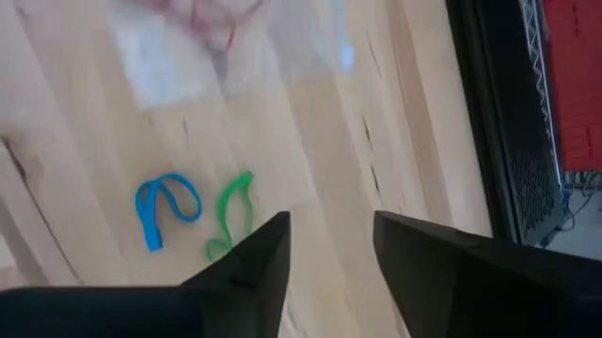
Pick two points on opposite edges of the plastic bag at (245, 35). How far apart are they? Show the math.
Physical span ≈ 16.0 cm
Edge pixels: (121, 55), (345, 20)
Apparent span = sqrt((345 - 121)^2 + (55 - 20)^2) = 227 px
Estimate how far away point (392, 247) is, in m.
0.089
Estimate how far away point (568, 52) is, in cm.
86.7
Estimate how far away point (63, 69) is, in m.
0.163
